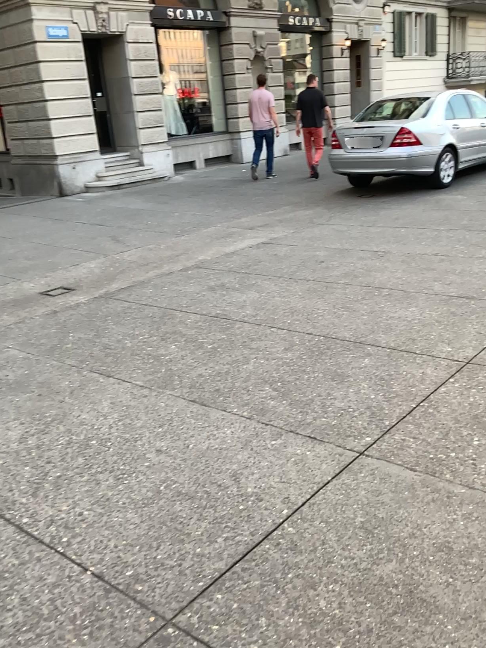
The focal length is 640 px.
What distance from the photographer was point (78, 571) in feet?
7.11

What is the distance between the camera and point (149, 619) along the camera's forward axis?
1.93 metres

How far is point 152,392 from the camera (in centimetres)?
350

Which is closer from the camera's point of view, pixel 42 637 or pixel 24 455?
pixel 42 637

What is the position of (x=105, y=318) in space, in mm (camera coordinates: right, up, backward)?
(-1043, 40, -4838)

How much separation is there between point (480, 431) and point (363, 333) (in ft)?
4.53

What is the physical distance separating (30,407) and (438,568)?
92.0 inches

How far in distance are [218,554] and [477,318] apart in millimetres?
2601

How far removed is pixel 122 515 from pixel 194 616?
24.9 inches

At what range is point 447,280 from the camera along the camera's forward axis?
4912 millimetres

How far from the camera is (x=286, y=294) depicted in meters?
4.99

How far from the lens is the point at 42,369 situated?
399 cm

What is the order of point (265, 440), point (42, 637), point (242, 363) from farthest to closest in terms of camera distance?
point (242, 363)
point (265, 440)
point (42, 637)

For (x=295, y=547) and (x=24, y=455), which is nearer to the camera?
(x=295, y=547)

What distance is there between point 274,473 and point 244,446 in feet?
0.90

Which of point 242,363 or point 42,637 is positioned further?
point 242,363

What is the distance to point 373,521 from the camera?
2257 millimetres

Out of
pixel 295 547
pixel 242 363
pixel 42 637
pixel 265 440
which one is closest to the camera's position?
pixel 42 637

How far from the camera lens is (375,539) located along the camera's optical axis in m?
2.17

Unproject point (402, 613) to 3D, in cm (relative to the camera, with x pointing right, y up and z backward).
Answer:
(47, -85, -184)

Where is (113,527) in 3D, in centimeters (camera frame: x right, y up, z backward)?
(-48, -76, -239)

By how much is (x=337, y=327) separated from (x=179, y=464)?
1783mm

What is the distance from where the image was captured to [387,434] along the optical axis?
2.80 m
